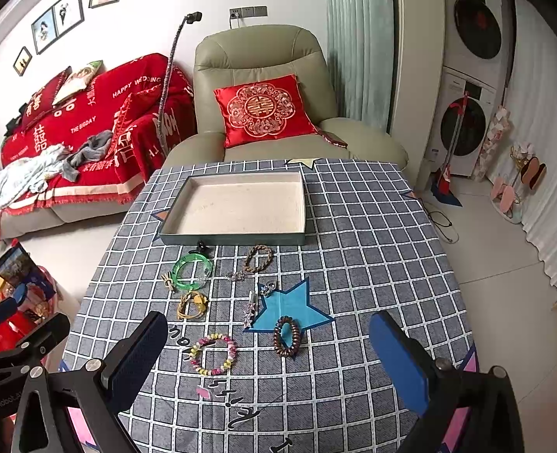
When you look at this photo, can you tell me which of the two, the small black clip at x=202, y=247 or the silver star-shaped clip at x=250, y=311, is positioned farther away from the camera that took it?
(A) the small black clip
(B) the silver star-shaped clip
(A)
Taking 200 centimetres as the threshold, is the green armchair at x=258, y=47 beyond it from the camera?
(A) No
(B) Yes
(A)
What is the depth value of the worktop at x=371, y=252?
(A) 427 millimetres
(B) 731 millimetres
(A)
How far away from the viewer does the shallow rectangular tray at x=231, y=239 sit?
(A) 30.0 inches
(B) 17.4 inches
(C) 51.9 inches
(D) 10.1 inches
(B)
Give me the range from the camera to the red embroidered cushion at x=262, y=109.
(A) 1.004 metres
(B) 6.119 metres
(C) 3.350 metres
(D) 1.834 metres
(A)
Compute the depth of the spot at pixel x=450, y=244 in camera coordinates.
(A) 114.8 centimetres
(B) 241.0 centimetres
(A)
